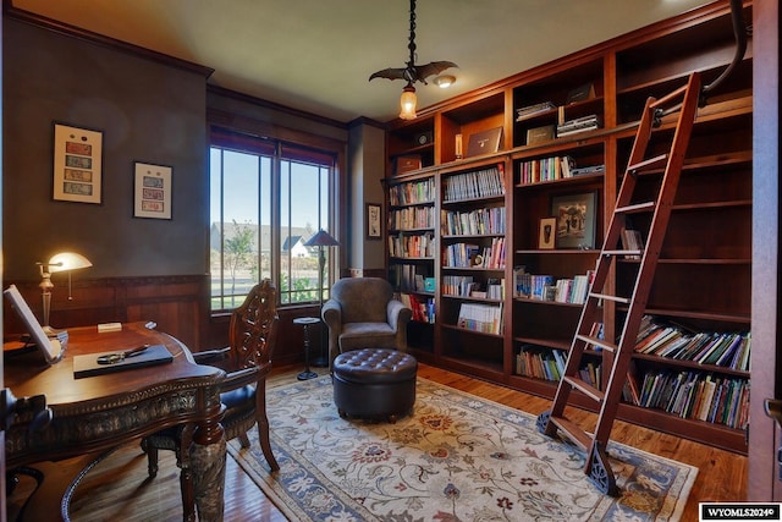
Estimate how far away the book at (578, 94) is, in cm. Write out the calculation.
Endpoints: (566, 98), (595, 91)
Real size ≈ 24.2 cm
Size in the image = √((595 − 566)² + (98 − 91)²) = 30 px
Focal length ≈ 380 px
Distance from the camera = focal length × real size / size in the image = 380 × 24.2 / 30 = 306.5 cm
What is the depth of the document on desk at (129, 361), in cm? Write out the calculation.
Endpoints: (73, 368), (172, 354)
Real size ≈ 40.0 cm
Size in the image = √((172 − 73)² + (368 − 354)²) = 100 px
Distance from the camera = focal length × real size / size in the image = 380 × 40.0 / 100 = 152.0 cm
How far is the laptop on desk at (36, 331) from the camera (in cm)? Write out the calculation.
Endpoints: (12, 284), (60, 360)
Real size ≈ 36.5 cm
Size in the image = √((60 − 12)² + (360 − 284)²) = 90 px
Distance from the camera = focal length × real size / size in the image = 380 × 36.5 / 90 = 154.1 cm
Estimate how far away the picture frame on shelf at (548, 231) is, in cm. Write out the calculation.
Endpoints: (548, 217), (546, 249)
Real size ≈ 28.3 cm
Size in the image = √((548 − 546)² + (249 − 217)²) = 32 px
Distance from the camera = focal length × real size / size in the image = 380 × 28.3 / 32 = 336.1 cm
